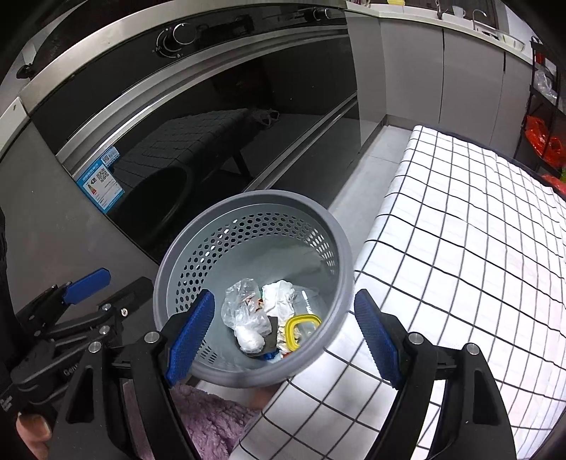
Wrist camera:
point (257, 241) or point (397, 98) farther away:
point (397, 98)
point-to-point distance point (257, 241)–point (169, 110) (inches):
10.6
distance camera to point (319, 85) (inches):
19.4
